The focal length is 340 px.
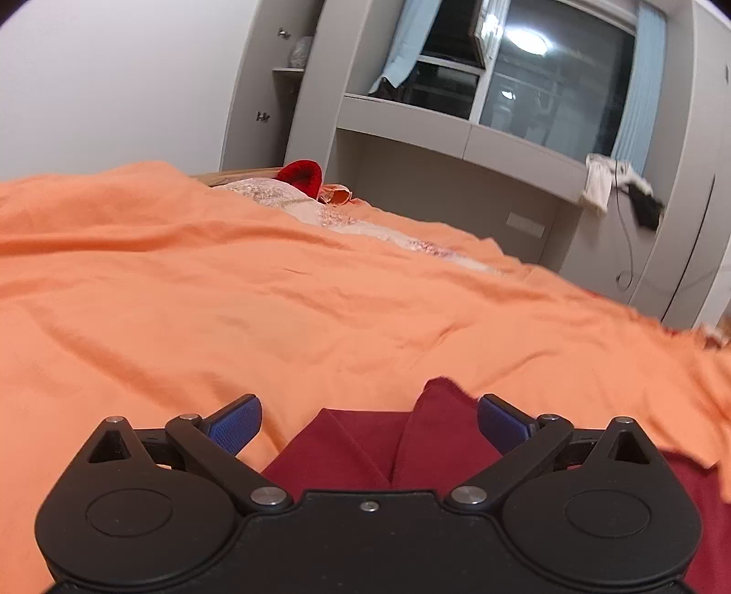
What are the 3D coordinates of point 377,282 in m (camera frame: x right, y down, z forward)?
(-0.001, -0.050, 0.443)

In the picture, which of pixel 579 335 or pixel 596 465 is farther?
pixel 579 335

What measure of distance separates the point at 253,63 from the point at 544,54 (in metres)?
2.06

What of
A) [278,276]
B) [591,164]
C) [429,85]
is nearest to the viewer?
[278,276]

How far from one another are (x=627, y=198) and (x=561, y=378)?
1.59 m

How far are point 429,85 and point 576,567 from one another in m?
2.71

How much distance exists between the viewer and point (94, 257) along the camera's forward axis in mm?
296

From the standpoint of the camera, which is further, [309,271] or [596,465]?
[309,271]

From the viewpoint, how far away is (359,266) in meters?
0.47

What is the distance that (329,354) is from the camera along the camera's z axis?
1.004ft

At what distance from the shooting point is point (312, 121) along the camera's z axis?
1692 millimetres

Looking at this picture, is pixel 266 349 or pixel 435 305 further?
pixel 435 305

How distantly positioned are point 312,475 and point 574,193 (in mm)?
1789

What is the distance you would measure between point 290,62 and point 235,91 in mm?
488

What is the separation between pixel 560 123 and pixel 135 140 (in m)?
2.70

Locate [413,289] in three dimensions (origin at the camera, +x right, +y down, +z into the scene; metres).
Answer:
(0.047, -0.042, 0.453)

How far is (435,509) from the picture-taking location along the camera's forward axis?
0.06m

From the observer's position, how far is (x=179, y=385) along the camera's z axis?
0.20 meters

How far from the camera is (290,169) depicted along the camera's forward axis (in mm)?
1135

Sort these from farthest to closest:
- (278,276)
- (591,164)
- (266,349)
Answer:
(591,164)
(278,276)
(266,349)

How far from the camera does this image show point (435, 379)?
0.26 metres

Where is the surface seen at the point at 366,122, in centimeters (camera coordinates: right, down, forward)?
(-6.2, -106.4, 162.0)

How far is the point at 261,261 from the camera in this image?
413 mm
